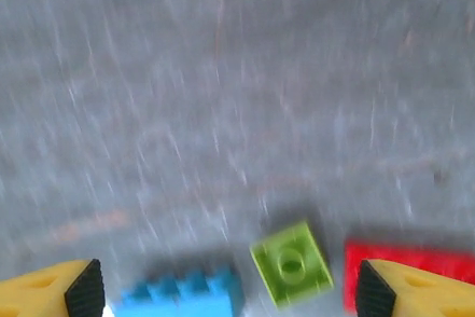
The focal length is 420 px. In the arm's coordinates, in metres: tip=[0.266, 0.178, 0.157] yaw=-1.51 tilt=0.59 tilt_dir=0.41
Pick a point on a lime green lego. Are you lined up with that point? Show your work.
Lime green lego: at (292, 266)
Going straight down, the gripper lands at: (287, 208)
Error right in the image ≈ 0.004 m
Error up in the image ≈ -0.027 m
Image right, in the arm's axes = (cos(yaw), sin(yaw)) = (cos(-1.51), sin(-1.51)) = (0.061, -0.998)
Image up, in the arm's axes = (-sin(yaw), cos(yaw)) = (0.998, 0.061)
Move = error right × image right + error up × image up = 0.004 × (0.061, -0.998) + (-0.027) × (0.998, 0.061) = (-0.027, -0.006) m
Target = tip + move = (0.266, 0.178) + (-0.027, -0.006) = (0.239, 0.172) m
Length of the move = √((-0.027)² + (-0.006)²) = 0.028 m
Lined up (within 0.02 m)? 0.028 ≥ 0.02, so no
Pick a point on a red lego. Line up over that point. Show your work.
Red lego: at (462, 266)
Going straight down, the gripper lands at: (287, 208)
Error right in the image ≈ 0.084 m
Error up in the image ≈ -0.023 m
Image right, in the arm's axes = (cos(yaw), sin(yaw)) = (cos(-1.51), sin(-1.51)) = (0.061, -0.998)
Image up, in the arm's axes = (-sin(yaw), cos(yaw)) = (0.998, 0.061)
Move = error right × image right + error up × image up = 0.084 × (0.061, -0.998) + (-0.023) × (0.998, 0.061) = (-0.018, -0.085) m
Target = tip + move = (0.266, 0.178) + (-0.018, -0.085) = (0.248, 0.093) m
Length of the move = √((-0.018)² + (-0.085)²) = 0.087 m
Lined up already (within 0.02 m)? 0.087 ≥ 0.02, so no
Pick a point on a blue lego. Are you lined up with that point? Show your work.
Blue lego: at (194, 302)
Going straight down, the gripper lands at: (287, 208)
Error right in the image ≈ -0.044 m
Error up in the image ≈ -0.043 m
Image right, in the arm's axes = (cos(yaw), sin(yaw)) = (cos(-1.51), sin(-1.51)) = (0.061, -0.998)
Image up, in the arm's axes = (-sin(yaw), cos(yaw)) = (0.998, 0.061)
Move = error right × image right + error up × image up = -0.044 × (0.061, -0.998) + (-0.043) × (0.998, 0.061) = (-0.046, 0.041) m
Target = tip + move = (0.266, 0.178) + (-0.046, 0.041) = (0.220, 0.219) m
Length of the move = √((-0.046)² + 0.041²) = 0.062 m
Lined up (within 0.02 m)? 0.062 ≥ 0.02, so no
